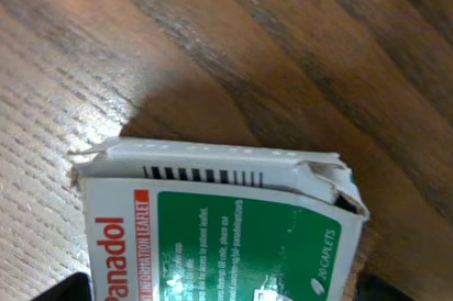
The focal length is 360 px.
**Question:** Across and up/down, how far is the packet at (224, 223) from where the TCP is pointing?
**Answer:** 0.1 in right; 1.4 in up

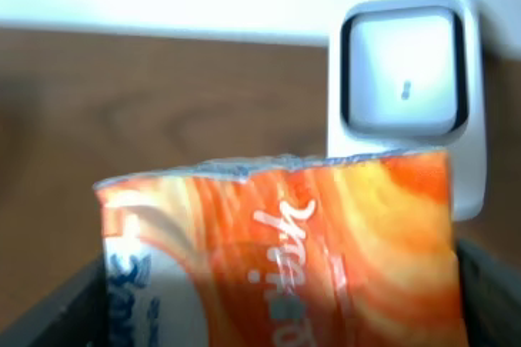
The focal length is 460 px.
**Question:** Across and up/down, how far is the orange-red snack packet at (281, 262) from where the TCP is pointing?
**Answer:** 0.1 in right; 0.7 in up

